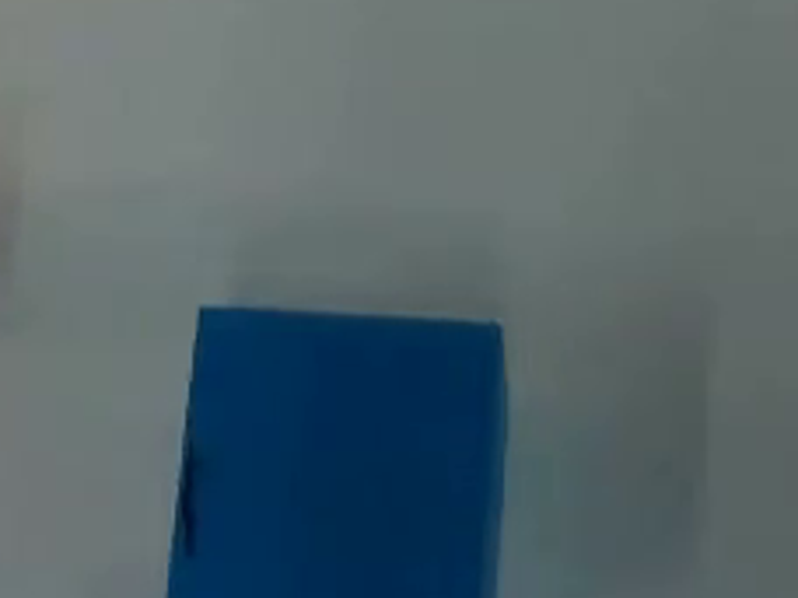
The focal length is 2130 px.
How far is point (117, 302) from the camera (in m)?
0.393
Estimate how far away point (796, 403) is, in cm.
38.1
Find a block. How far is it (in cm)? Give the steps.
Location: (344, 435)
Endpoints: (179, 476), (497, 498)
Size in the image = sqrt((497 - 179)^2 + (498 - 476)^2) = 319 px
Actual size: about 4.9 cm
Depth = focal length * actual size / size in the image = 2130 * 4.9 / 319 = 32.7 cm
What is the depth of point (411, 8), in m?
0.409
